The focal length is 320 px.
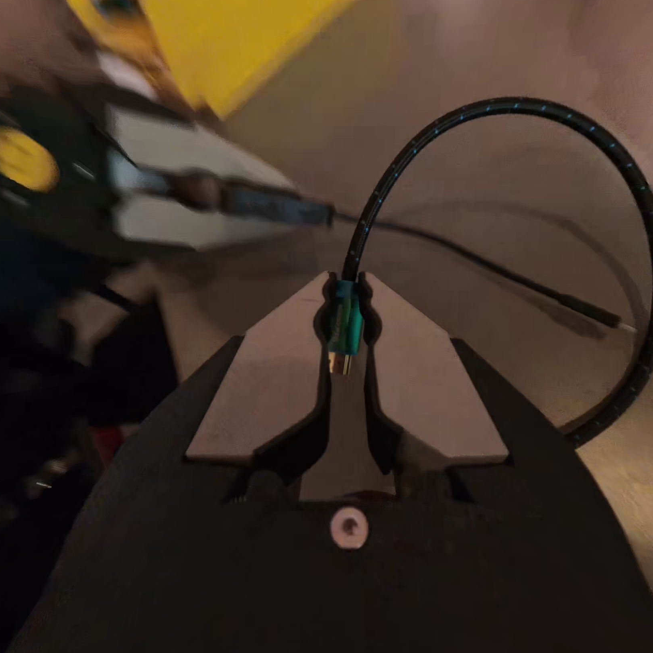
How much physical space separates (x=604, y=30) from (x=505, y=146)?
0.138 m

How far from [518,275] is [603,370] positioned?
6.9 centimetres

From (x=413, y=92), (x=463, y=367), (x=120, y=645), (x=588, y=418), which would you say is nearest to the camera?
(x=120, y=645)

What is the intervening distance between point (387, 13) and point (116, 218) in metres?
0.335

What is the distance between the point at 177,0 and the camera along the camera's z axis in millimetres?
236

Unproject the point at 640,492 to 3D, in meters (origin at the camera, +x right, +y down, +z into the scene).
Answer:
(0.148, 0.077, 0.147)

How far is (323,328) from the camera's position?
11.2 centimetres

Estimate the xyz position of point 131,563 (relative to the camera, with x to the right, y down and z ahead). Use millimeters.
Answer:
(-27, 34, 51)

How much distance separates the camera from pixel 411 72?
0.271 meters

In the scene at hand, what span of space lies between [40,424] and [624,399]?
0.469 metres

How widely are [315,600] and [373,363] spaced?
5.0 cm

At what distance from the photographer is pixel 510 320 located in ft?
0.614

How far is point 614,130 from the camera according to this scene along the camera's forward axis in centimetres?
20.3

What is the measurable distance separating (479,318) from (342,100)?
9.33 inches

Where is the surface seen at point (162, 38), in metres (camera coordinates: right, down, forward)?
(-0.126, -0.224, 0.246)

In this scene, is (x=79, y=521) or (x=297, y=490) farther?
(x=297, y=490)

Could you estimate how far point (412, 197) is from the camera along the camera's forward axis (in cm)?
23.2

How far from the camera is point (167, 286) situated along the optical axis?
27.2cm

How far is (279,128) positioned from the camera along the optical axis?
0.967ft

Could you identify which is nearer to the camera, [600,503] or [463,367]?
[600,503]

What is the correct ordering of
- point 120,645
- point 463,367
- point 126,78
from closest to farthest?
point 120,645, point 463,367, point 126,78

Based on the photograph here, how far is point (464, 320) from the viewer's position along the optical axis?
19.5 centimetres

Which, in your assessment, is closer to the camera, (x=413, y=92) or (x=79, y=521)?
(x=79, y=521)
